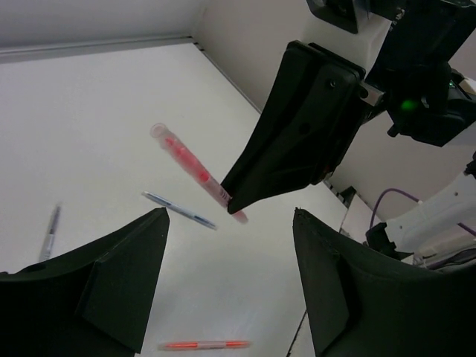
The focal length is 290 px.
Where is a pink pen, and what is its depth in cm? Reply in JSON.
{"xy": [216, 189], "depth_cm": 18.9}
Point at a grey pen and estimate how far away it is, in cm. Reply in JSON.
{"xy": [156, 198], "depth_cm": 51.7}
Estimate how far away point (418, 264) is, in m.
0.861
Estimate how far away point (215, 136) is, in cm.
70.6
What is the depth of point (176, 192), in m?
0.552
